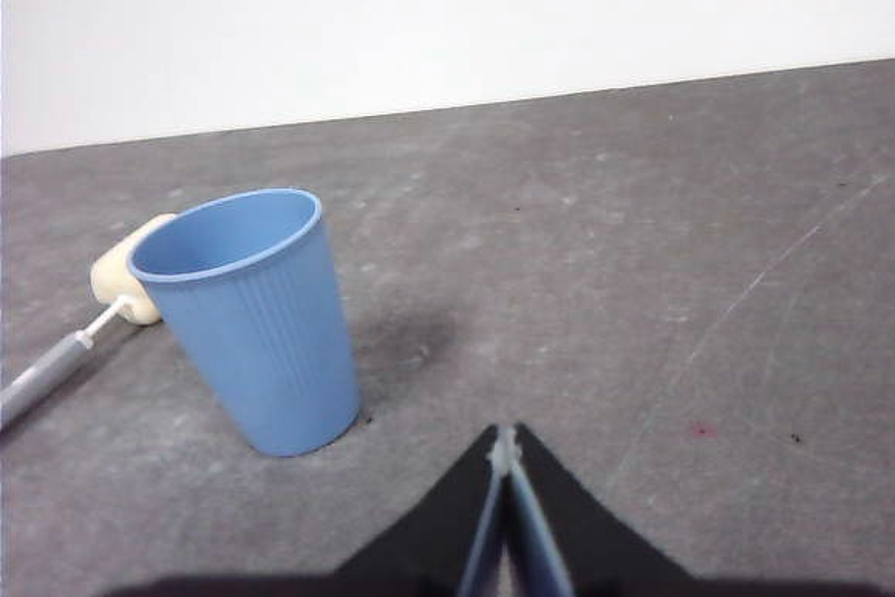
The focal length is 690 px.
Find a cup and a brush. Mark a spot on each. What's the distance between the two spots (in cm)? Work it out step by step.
Cup: at (265, 317), depth ≈ 27.7 cm
Brush: at (85, 341), depth ≈ 41.8 cm
Difference across the image ≈ 15.6 cm
Depth difference = 41.8 − 27.7 = 14.1 cm
Straight-line distance = √(difference across the image² + depth difference²) = √(15.6² + 14.1²) = 21.0 cm
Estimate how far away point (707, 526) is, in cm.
25.9
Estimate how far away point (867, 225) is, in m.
0.42
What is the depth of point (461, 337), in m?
0.39
